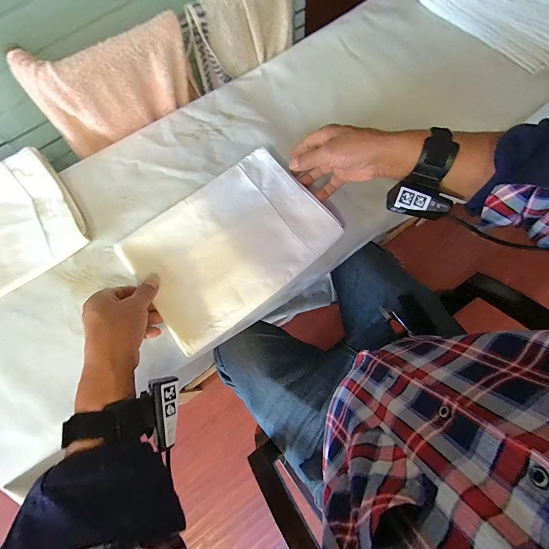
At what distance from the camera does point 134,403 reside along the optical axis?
0.992 feet

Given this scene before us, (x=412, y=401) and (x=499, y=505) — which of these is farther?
(x=412, y=401)

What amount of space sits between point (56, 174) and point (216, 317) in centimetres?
38.0

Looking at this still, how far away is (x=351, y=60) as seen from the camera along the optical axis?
0.587 m

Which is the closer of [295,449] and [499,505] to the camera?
[499,505]

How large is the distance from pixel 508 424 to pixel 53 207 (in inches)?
24.49

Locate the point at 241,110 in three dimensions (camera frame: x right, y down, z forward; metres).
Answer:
(-0.062, -0.305, 0.551)

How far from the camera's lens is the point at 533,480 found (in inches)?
6.96

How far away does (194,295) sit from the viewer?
1.374ft

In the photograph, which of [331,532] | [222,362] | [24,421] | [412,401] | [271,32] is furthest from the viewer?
[222,362]

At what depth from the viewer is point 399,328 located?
55.6 cm

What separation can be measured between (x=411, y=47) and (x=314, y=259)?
517 mm

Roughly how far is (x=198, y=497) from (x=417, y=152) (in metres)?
1.148

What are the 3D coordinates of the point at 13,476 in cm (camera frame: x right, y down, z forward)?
(-32.8, 25.4, 37.2)

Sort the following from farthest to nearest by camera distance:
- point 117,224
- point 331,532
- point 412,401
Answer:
1. point 117,224
2. point 412,401
3. point 331,532

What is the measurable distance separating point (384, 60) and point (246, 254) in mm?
492

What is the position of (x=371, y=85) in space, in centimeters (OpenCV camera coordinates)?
(19.1, -37.3, 58.4)

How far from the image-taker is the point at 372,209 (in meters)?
0.496

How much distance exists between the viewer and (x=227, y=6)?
18.05 inches

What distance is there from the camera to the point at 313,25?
51.09 inches

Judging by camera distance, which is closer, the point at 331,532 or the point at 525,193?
the point at 331,532

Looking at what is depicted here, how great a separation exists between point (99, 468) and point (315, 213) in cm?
38.6

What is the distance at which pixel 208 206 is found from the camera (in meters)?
0.463
